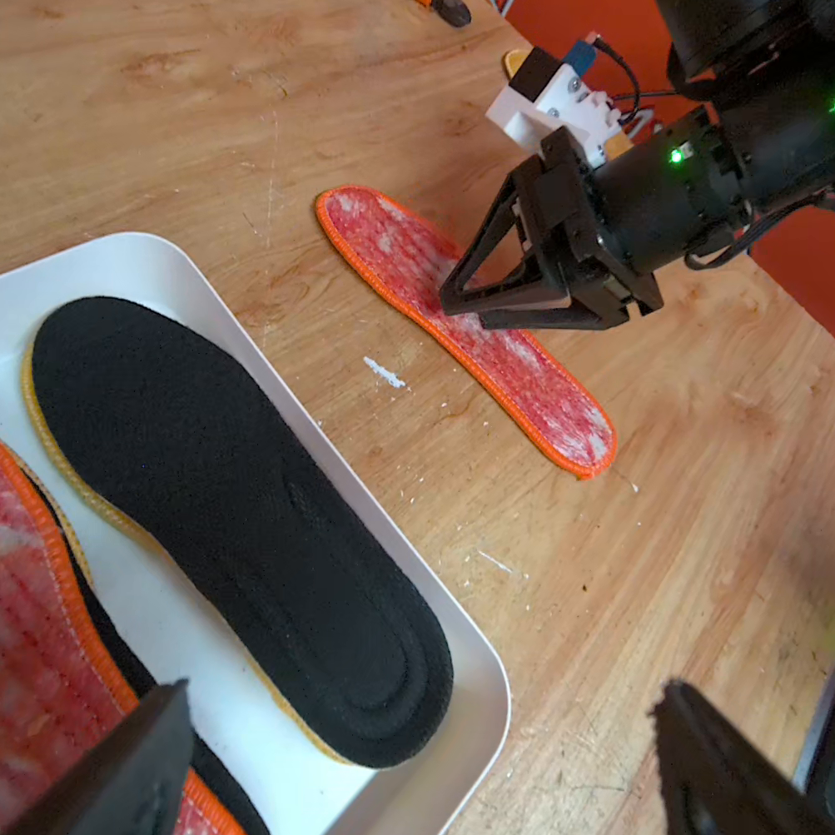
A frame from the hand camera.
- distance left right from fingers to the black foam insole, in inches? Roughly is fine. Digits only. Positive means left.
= 3
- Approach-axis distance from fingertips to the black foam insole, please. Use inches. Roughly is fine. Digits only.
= 5
